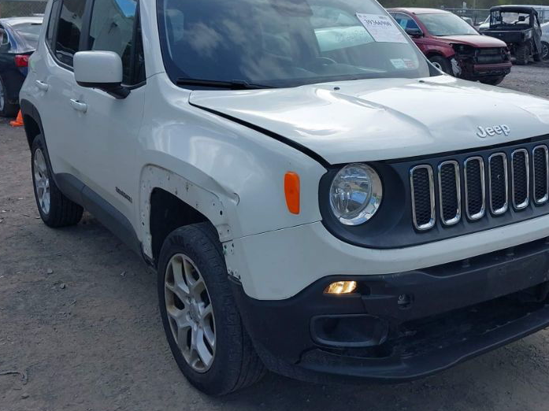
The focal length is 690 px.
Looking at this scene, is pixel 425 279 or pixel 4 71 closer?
pixel 425 279

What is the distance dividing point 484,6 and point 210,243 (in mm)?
65116

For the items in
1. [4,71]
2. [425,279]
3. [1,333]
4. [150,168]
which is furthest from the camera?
[4,71]

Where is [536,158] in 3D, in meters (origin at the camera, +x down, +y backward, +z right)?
(-0.21, -3.05, 1.18)

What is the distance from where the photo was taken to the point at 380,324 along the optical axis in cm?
265

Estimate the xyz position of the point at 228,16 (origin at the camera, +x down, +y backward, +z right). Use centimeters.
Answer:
(-105, -383, -26)

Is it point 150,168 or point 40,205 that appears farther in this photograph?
point 40,205

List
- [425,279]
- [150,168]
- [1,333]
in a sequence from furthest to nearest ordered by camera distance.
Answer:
1. [1,333]
2. [150,168]
3. [425,279]

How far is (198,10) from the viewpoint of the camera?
3829mm

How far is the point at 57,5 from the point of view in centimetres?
535

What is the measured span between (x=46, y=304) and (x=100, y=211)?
711mm

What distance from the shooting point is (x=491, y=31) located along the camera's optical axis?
833 inches

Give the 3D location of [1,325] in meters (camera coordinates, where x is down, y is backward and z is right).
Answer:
(0.72, -4.24, -1.63)

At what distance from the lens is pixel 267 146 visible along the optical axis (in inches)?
107

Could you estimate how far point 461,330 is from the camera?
2.90 m

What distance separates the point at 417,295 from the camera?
2.60 meters

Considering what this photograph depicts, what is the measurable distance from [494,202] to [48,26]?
399cm

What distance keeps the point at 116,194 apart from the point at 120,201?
74mm

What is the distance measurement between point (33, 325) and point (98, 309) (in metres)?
0.39

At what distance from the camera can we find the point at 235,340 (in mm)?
2943

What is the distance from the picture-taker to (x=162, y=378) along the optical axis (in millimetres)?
3562

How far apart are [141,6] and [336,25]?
3.75 feet

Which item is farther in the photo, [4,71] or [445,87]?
[4,71]
